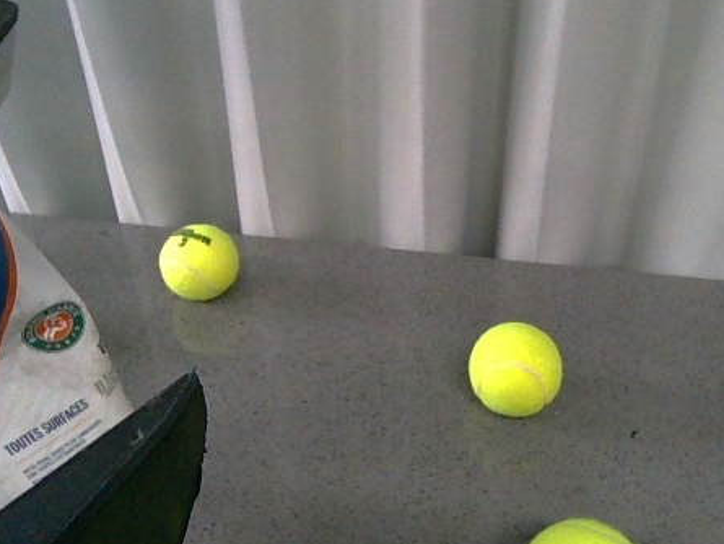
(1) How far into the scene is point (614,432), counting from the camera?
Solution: Its depth is about 18.1 inches.
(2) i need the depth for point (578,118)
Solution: Roughly 22.5 inches.
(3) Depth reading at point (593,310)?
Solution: Its depth is about 23.1 inches.
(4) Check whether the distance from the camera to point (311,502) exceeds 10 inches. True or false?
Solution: True.
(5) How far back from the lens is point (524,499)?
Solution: The depth is 16.3 inches.
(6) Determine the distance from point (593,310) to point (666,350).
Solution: The distance is about 3.0 inches.
